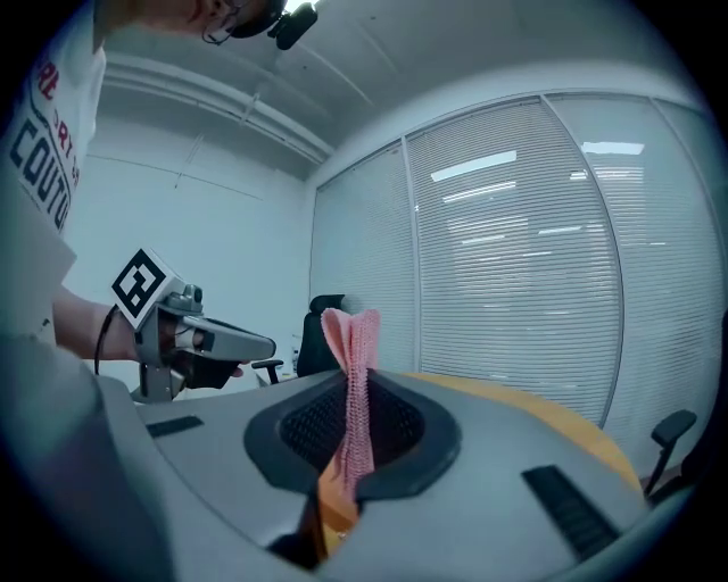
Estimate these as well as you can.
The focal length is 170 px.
| greater camera distance (pixel 296,293, pixel 453,382) | Pixel 296,293. |
| depth of pixel 456,231 | 3.0 feet. |
| pixel 273,323 distance from viewpoint | 5.3 feet. |
| depth of pixel 353,244 | 4.6 feet. |
| pixel 267,226 camera depth | 5.4 feet. |
| straight-line distance pixel 340,231 to pixel 453,382 | 4.7 feet. |
